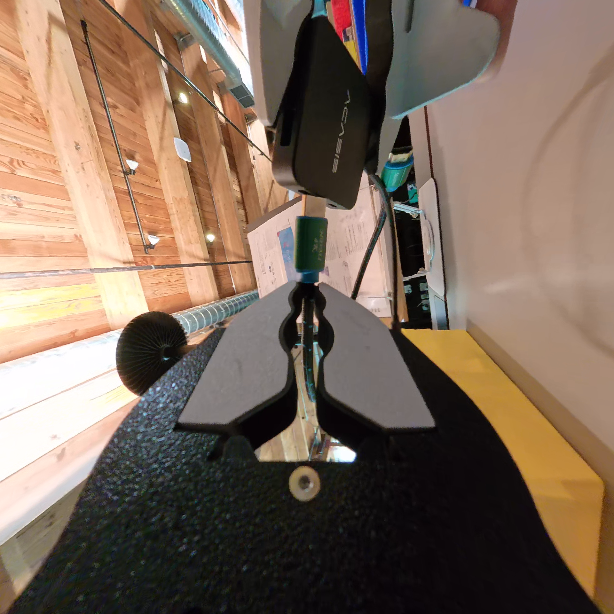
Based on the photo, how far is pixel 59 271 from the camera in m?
1.735

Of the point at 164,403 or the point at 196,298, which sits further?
the point at 196,298

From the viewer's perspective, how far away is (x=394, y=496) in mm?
47

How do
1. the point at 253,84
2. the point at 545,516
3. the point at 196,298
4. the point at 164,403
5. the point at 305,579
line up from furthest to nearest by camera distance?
the point at 196,298, the point at 545,516, the point at 253,84, the point at 164,403, the point at 305,579

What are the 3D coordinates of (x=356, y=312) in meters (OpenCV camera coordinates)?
(0.020, 0.002, 0.103)

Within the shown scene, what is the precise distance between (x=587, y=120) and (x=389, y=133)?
0.365ft

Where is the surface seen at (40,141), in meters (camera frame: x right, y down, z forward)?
(-2.302, -1.431, 2.227)

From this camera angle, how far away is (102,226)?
7.802 feet

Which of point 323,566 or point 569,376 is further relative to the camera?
point 569,376

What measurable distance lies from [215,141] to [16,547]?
522.4 centimetres

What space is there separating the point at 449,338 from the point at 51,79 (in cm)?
357.1

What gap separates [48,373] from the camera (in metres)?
1.424

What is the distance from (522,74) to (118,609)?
1.076 feet

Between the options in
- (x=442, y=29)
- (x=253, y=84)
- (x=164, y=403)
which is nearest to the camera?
(x=164, y=403)

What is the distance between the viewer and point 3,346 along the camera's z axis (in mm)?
1831

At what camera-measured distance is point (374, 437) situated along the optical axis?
61mm

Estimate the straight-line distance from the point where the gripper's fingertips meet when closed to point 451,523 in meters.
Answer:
0.113

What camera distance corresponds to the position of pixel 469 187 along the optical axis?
1.047 ft

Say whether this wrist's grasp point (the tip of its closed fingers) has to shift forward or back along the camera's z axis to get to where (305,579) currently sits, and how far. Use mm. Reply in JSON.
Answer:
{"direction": "back", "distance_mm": 105}

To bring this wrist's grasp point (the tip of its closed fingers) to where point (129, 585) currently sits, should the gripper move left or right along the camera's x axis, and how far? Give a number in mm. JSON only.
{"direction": "left", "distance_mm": 26}

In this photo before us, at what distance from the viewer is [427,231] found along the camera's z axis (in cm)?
53.6

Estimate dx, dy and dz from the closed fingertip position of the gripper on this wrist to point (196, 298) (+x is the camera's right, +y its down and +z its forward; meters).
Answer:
(-1.608, -0.108, 3.597)

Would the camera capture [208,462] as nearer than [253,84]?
Yes

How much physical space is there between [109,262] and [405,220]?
2615 millimetres

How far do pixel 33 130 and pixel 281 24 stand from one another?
341.6cm

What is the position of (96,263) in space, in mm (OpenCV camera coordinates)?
(-2007, -413, 2455)

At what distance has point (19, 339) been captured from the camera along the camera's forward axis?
1921 mm
